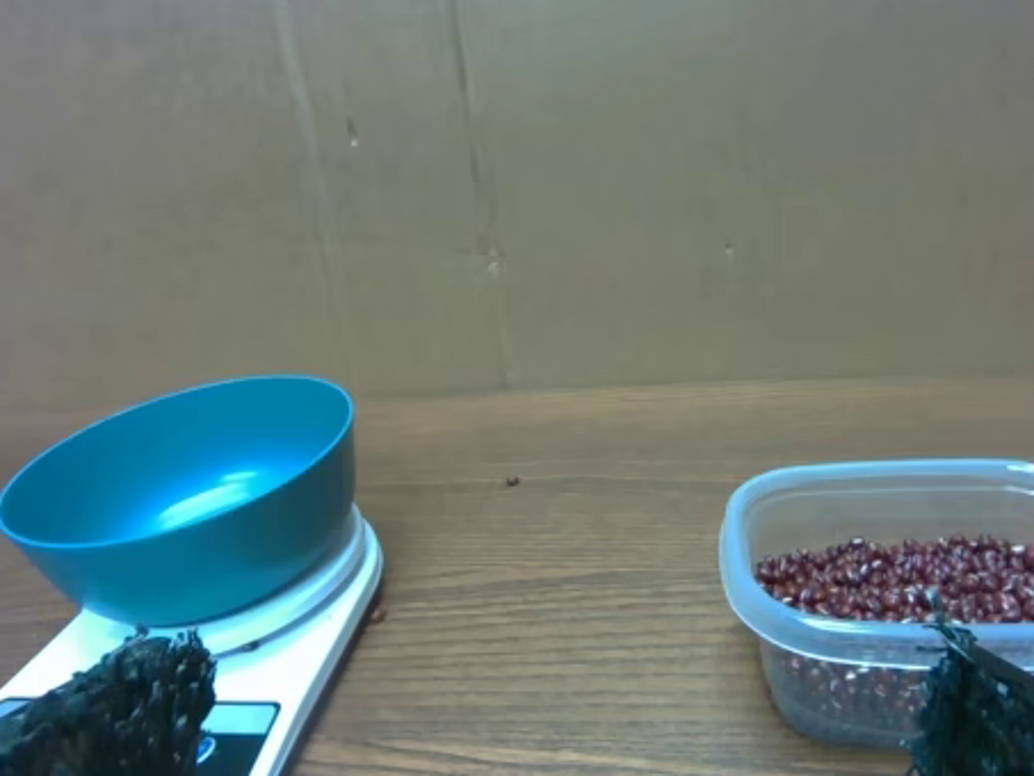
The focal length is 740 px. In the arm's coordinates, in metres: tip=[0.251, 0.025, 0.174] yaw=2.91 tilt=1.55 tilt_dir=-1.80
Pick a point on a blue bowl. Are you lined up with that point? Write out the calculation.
Blue bowl: at (147, 494)
Going straight down, the gripper lands: below the picture
Offset right in the picture ≈ -0.264 m
Offset up in the picture ≈ 0.289 m
Picture right, in the arm's axes = (cos(yaw), sin(yaw)) = (cos(2.91), sin(2.91)) = (-0.973, 0.230)
Picture up, in the arm's axes = (-sin(yaw), cos(yaw)) = (-0.230, -0.973)
Move = offset right * picture right + offset up * picture up = -0.264 * (-0.973, 0.230) + 0.289 * (-0.230, -0.973) = (0.190, -0.342) m
New position = tip + move = (0.251, 0.025) + (0.190, -0.342) = (0.441, -0.317) m
Length of the move = sqrt(0.190^2 + (-0.342)^2) = 0.391 m
Lined up (within 0.02 m)? 0.391 >= 0.02, so no
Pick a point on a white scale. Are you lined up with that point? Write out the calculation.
White scale: at (277, 647)
Going straight down, the gripper lands: below the picture
Offset right in the picture ≈ -0.159 m
Offset up in the picture ≈ 0.192 m
Picture right, in the arm's axes = (cos(yaw), sin(yaw)) = (cos(2.91), sin(2.91)) = (-0.973, 0.230)
Picture up, in the arm's axes = (-sin(yaw), cos(yaw)) = (-0.230, -0.973)
Move = offset right * picture right + offset up * picture up = -0.159 * (-0.973, 0.230) + 0.192 * (-0.230, -0.973) = (0.111, -0.223) m
New position = tip + move = (0.251, 0.025) + (0.111, -0.223) = (0.362, -0.198) m
Length of the move = sqrt(0.111^2 + (-0.223)^2) = 0.249 m
Lined up (within 0.02 m)? 0.249 >= 0.02, so no
